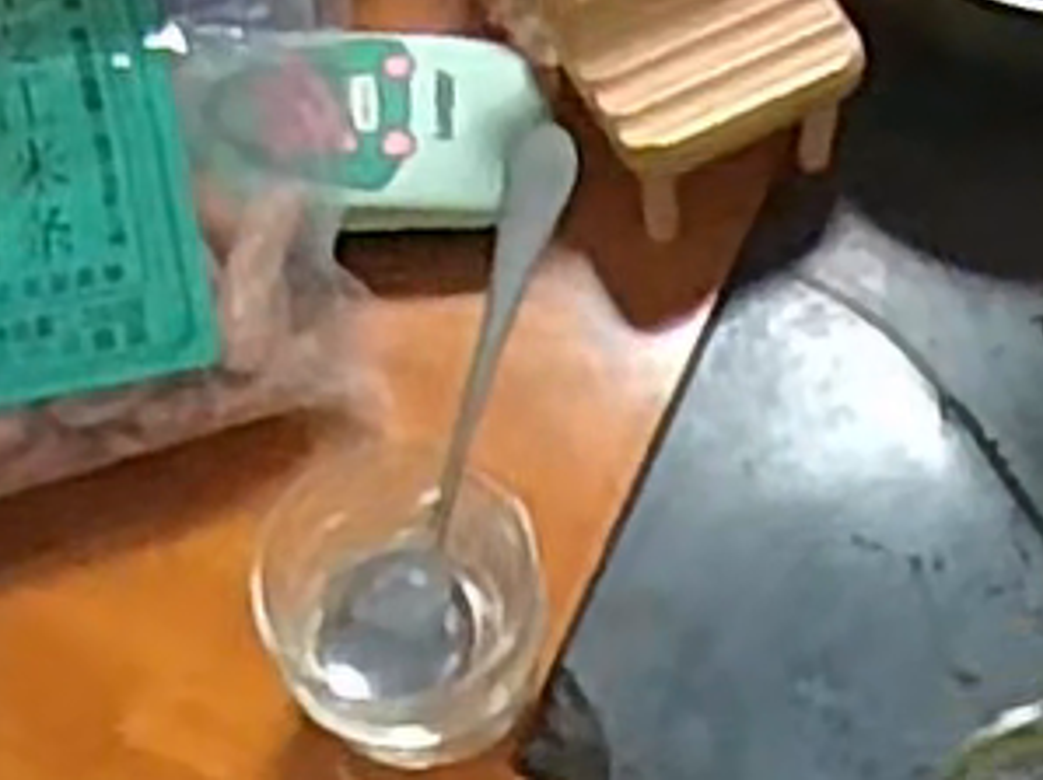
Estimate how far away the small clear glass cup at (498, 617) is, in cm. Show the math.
Opposite edges: (397, 443), (397, 768)
Physical span ≈ 8.4 cm
Span in the image = 768 - 443 = 325 px
Focal length ≈ 2120 px
Depth = focal length · physical span / span in the image = 2120 · 8.4 / 325 = 54.8 cm
